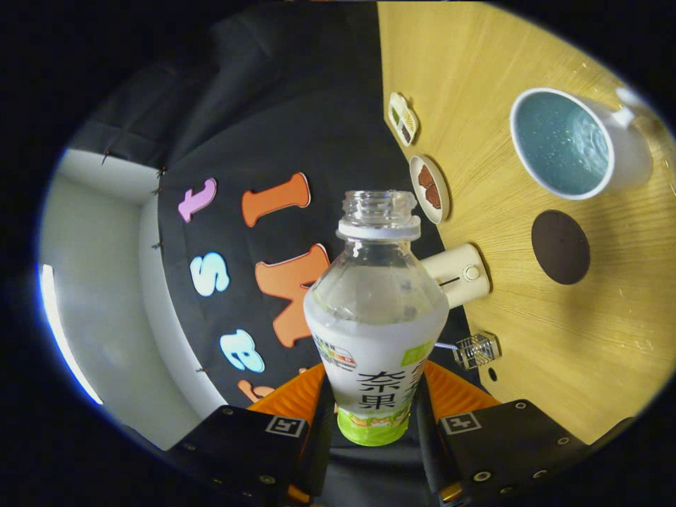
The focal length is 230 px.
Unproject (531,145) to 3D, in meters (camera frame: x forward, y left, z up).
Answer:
(0.089, -0.115, 0.081)

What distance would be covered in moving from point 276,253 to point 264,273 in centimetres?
9.3

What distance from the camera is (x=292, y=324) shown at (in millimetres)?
761

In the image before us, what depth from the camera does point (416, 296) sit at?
7.7cm

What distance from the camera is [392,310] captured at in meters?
0.074

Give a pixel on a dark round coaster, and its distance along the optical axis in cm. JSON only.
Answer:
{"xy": [560, 247], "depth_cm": 16.3}

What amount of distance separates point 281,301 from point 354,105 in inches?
35.42

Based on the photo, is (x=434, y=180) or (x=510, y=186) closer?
(x=510, y=186)

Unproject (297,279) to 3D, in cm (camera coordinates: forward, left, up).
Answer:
(75.5, 13.6, -9.9)

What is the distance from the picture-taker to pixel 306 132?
0.780 metres

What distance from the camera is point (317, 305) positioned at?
0.275 feet

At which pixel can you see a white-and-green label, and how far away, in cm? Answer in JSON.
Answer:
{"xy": [375, 331], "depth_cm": 7.1}

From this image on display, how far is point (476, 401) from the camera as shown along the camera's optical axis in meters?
0.072

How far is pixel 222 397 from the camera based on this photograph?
0.879 m

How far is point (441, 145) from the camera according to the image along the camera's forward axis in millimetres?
365

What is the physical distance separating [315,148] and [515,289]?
795 millimetres

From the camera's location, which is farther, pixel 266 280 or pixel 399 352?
pixel 266 280

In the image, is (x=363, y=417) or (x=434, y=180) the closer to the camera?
(x=363, y=417)

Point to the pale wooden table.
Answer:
(593,331)

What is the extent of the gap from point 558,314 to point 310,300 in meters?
0.296
